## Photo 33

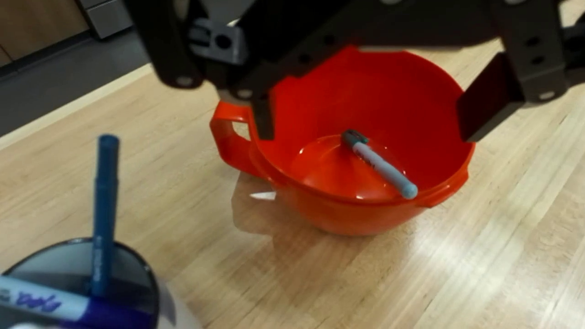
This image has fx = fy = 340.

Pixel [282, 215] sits 28.0 centimetres from the camera.
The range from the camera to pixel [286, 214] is 28.1 centimetres.
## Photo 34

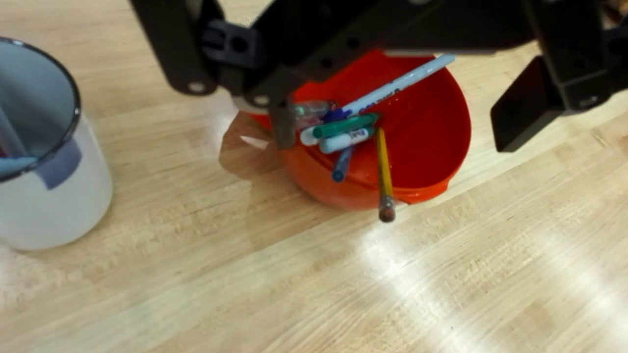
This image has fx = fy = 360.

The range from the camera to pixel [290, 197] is 29.4 centimetres.
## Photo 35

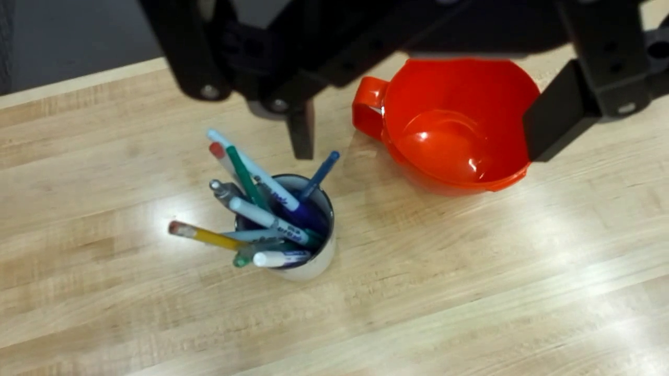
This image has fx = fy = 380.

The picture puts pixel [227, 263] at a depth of 34.2 centimetres.
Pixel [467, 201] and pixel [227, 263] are 22.4 centimetres apart.
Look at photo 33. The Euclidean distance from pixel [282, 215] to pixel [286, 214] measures 0.4 centimetres.
